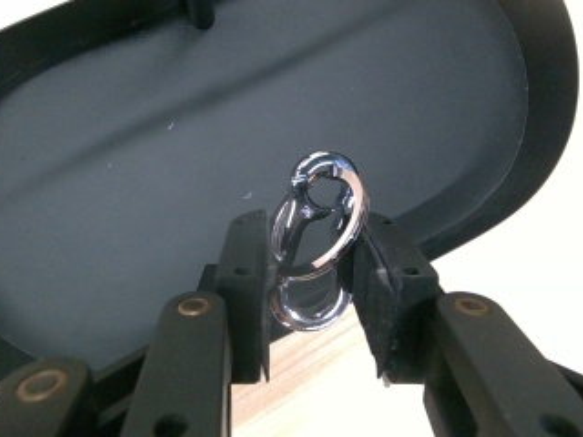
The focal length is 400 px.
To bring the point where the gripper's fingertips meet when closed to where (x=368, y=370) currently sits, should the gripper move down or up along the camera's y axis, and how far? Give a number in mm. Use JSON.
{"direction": "down", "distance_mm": 68}

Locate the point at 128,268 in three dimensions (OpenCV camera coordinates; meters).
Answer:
(-0.075, 0.023, 0.177)

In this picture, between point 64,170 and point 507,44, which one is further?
point 507,44

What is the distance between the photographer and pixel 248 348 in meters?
0.077

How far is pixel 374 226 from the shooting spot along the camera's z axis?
3.94 inches

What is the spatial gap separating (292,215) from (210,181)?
0.091m

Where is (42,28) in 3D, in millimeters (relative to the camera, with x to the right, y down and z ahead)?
(-100, -77, 154)

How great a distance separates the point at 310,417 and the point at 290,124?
142mm

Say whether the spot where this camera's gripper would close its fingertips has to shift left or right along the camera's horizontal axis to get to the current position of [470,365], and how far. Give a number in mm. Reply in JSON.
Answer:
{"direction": "right", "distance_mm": 22}

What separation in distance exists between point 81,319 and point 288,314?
0.116 m

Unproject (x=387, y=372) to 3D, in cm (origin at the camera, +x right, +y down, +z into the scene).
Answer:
(2.0, 3.2, 8.2)

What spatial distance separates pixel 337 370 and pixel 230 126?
12.9 centimetres

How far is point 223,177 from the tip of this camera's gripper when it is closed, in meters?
0.084

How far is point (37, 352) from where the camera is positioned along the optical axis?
0.171 m

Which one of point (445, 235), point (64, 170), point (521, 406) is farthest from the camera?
point (445, 235)

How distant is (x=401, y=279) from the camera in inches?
3.02

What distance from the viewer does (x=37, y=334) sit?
171 millimetres

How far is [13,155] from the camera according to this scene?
0.169 metres

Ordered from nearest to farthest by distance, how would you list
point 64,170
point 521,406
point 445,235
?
point 521,406, point 64,170, point 445,235

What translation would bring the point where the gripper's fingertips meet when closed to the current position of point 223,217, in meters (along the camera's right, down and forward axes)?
(-0.036, -0.008, 0.071)

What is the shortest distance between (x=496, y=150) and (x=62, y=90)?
212 millimetres

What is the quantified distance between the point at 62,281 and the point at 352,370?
0.143 m

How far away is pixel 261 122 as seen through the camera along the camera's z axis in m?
0.187

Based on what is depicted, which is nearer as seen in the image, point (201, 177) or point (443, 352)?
point (443, 352)

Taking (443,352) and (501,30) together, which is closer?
(443,352)

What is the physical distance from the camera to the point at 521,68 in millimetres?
210

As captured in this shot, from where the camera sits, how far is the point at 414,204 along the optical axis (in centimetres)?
20.0
